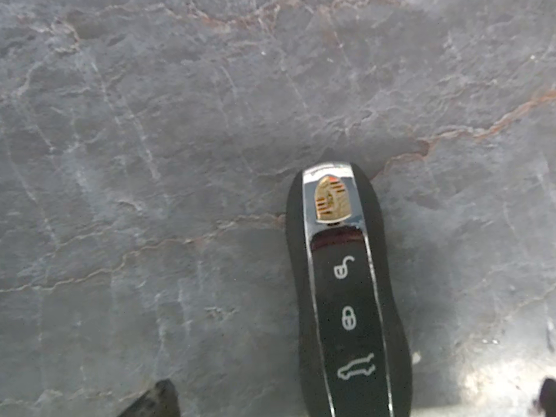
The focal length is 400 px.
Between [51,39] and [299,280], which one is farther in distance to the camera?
[51,39]

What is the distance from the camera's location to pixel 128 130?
13.4cm

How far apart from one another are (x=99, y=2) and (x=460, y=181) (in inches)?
4.97

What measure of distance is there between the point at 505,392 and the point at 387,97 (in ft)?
0.32

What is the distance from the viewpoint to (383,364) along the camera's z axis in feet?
0.35

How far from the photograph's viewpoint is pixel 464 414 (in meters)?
0.12

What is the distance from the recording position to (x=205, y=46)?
129mm

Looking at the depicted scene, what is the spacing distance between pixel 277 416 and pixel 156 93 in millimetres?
102

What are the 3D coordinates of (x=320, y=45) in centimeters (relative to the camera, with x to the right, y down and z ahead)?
(1.4, -4.9, 12.4)

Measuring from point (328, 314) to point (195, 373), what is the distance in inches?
2.00

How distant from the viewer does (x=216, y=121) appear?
130 mm

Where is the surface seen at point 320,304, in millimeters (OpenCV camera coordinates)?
(13, 24, 110)

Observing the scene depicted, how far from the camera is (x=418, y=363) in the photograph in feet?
0.41

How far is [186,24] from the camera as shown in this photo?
13.0 cm

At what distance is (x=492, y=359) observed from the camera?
12.1 centimetres
